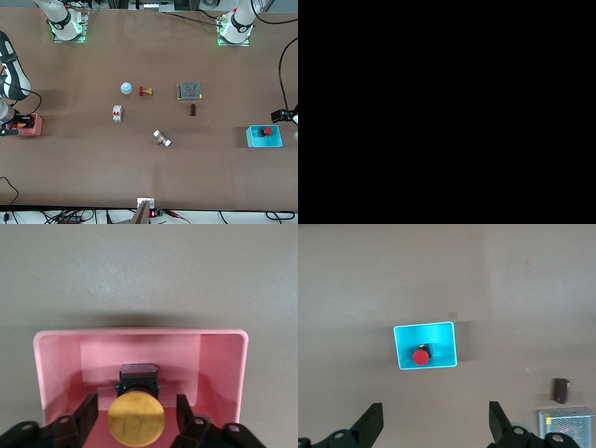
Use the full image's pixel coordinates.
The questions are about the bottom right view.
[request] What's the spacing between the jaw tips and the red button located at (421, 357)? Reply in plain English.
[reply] From the end effector fingertips to the red button located at (421, 357) it is 27.4 cm.
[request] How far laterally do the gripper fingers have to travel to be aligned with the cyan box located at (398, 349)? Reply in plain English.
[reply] Centering the tool tip on the cyan box located at (398, 349) calls for a sideways translation of 11.2 cm to the left.
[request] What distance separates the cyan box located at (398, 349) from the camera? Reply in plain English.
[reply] The image puts the cyan box located at (398, 349) at a depth of 44.4 cm.
